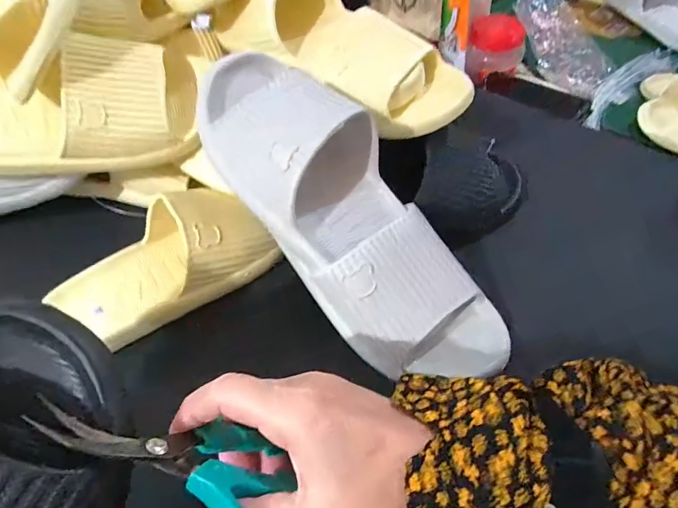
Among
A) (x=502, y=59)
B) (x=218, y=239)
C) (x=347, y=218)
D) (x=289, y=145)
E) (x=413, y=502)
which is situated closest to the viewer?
(x=413, y=502)

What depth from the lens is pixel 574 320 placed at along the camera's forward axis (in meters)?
0.476

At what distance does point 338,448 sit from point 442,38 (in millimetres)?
674

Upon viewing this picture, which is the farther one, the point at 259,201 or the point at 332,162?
the point at 332,162

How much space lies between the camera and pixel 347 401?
0.195 m

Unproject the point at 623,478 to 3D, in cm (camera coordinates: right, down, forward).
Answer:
(13.5, 10.7, 19.5)

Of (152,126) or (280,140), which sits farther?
(152,126)

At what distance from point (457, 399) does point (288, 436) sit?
0.092 meters

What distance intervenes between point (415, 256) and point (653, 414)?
0.521ft

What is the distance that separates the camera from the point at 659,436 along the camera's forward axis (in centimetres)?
20.2

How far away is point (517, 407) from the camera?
0.187 m

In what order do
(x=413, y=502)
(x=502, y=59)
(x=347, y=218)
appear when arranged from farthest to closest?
(x=502, y=59), (x=347, y=218), (x=413, y=502)

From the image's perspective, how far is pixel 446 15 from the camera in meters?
0.636

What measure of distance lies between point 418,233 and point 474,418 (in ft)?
0.474

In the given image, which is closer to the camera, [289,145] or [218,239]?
[289,145]

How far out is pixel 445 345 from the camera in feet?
1.034

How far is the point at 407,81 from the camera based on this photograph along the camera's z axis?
1.186ft

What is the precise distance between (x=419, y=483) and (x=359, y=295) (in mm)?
133

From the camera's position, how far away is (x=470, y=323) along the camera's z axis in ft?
1.054

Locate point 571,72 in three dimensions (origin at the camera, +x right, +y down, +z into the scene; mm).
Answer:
(473, -370, 832)

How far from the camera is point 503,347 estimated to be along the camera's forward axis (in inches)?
12.21

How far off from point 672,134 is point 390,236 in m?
0.633

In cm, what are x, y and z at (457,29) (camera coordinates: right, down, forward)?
(18.4, -34.9, 63.6)
